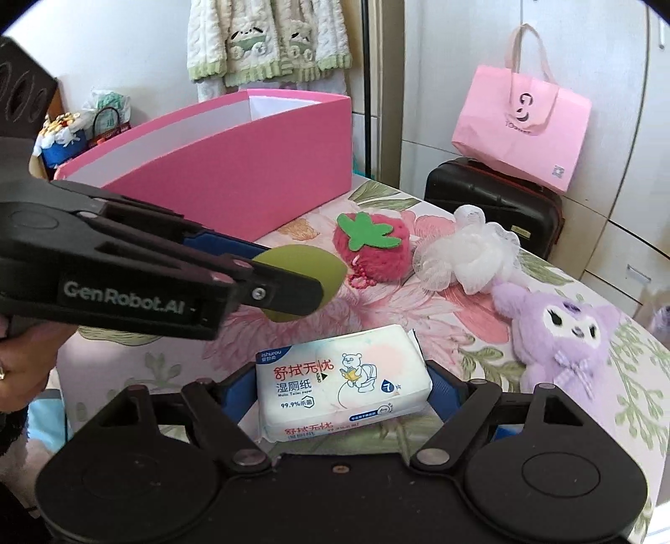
1. To push the cloth located at x=459, y=329 off the nearer of the photo's left and right edges, which side of it do I poke, right or left?
left
2. If this photo were printed mirror-reversed across a two-page spread, which page would the cloth located at x=459, y=329 be on, left or right?
left
